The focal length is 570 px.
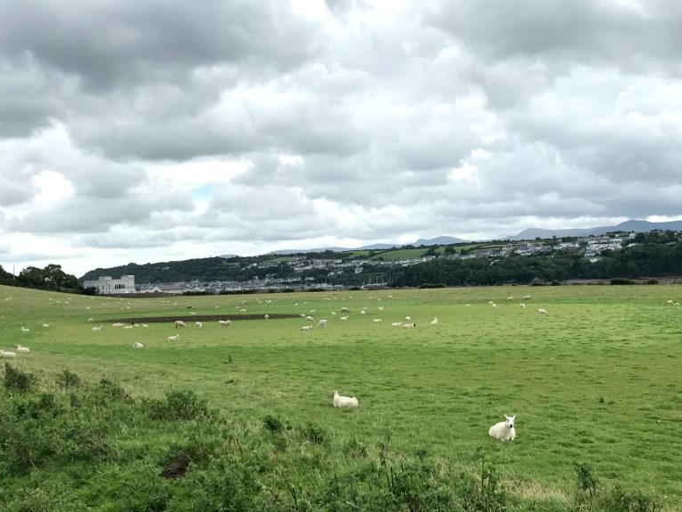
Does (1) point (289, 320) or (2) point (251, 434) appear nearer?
(2) point (251, 434)

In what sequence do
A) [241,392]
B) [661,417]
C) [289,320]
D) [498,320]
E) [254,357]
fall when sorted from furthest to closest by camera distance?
[289,320]
[498,320]
[254,357]
[241,392]
[661,417]

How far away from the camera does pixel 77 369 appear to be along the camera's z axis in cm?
2451

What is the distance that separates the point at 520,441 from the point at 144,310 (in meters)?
69.7

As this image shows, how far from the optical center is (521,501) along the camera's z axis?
26.7 feet

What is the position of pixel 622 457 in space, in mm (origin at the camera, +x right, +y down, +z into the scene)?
(5781, 4131, 11844)

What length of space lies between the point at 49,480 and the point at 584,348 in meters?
24.9

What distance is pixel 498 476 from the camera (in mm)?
9018

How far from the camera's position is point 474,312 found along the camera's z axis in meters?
54.7

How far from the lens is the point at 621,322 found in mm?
40061

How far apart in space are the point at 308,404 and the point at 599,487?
406 inches

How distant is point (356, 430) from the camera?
14.2 meters

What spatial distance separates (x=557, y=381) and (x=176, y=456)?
14.6 m

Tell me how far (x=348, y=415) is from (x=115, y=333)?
34918 mm

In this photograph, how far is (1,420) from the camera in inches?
505

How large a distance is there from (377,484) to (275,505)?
59.2 inches

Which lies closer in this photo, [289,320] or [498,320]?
[498,320]

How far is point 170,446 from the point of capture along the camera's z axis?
1060 centimetres

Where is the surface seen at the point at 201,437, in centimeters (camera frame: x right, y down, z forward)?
(-265, 344, 1084)

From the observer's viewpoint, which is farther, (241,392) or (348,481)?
(241,392)

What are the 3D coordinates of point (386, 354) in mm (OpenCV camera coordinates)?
(2329, 5006, 29181)

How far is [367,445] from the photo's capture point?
12.2 metres

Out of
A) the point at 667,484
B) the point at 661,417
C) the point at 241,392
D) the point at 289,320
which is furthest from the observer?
the point at 289,320
